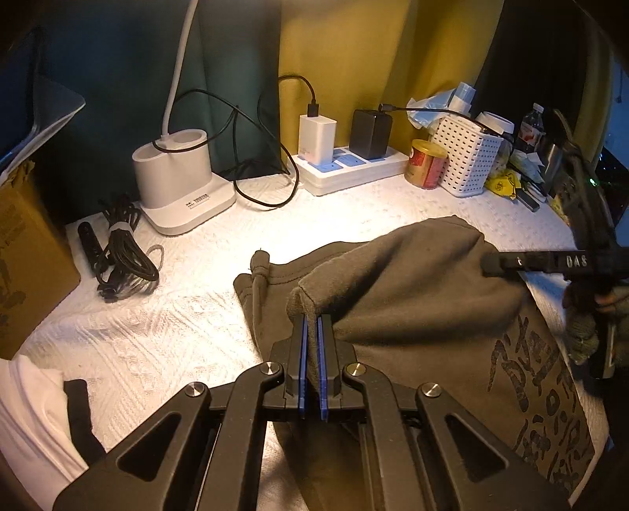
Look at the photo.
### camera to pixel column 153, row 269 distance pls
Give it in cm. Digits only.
17.2

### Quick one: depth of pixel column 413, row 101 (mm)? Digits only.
305

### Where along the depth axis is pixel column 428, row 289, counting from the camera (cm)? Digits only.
15.6

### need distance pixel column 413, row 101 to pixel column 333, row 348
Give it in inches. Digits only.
15.4

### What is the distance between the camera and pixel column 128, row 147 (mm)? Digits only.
186

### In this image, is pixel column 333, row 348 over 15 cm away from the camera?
nope

